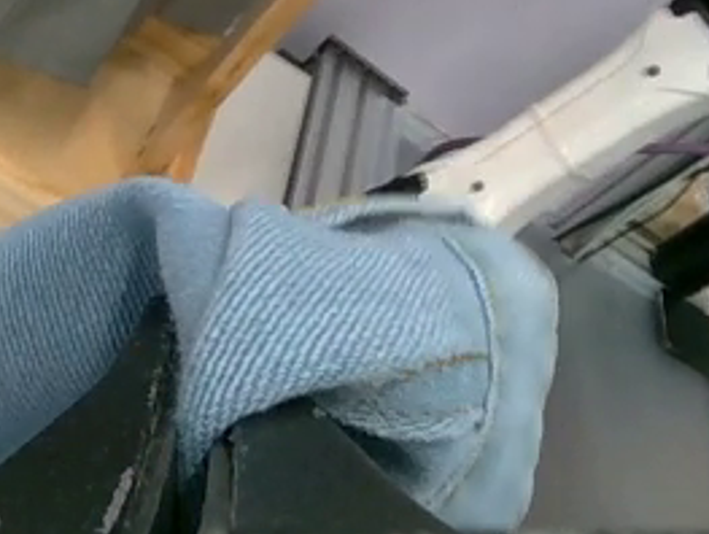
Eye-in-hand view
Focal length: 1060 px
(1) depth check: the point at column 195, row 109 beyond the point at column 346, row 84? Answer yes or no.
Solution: No.
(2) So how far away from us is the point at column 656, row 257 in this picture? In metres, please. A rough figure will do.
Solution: 1.13 metres.
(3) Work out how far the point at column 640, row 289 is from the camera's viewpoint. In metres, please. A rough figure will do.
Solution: 1.09 metres.
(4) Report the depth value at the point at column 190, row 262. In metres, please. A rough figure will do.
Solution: 0.11 metres.
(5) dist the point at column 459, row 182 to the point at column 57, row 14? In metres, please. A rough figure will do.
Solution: 0.26 metres.
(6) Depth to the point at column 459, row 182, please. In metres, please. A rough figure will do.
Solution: 0.67 metres.
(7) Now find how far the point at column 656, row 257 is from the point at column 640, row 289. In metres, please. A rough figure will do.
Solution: 0.06 metres.
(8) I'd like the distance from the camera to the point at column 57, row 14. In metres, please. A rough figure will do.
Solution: 0.59 metres.
